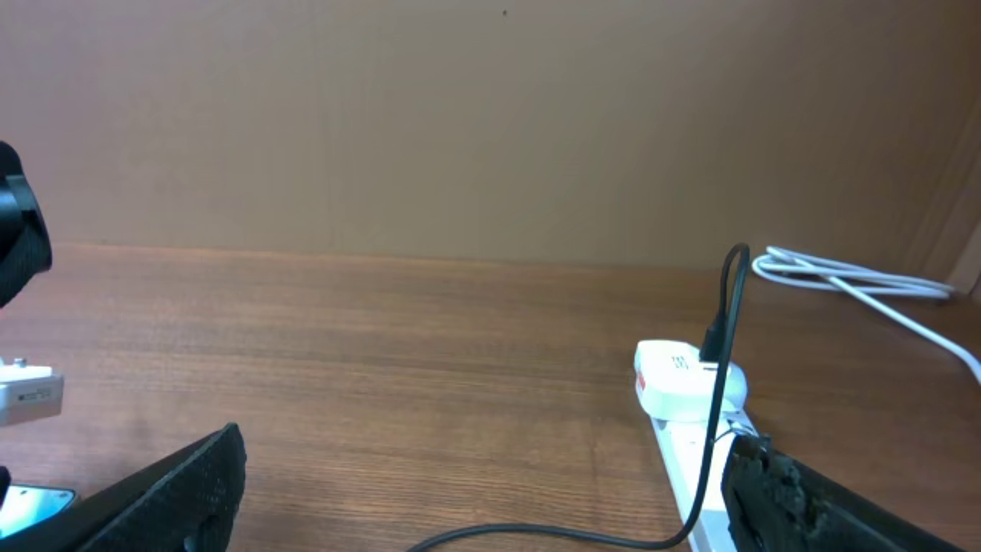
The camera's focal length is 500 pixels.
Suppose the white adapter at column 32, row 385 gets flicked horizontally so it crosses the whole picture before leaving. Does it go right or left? right
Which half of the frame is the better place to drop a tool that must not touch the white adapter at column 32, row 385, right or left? right
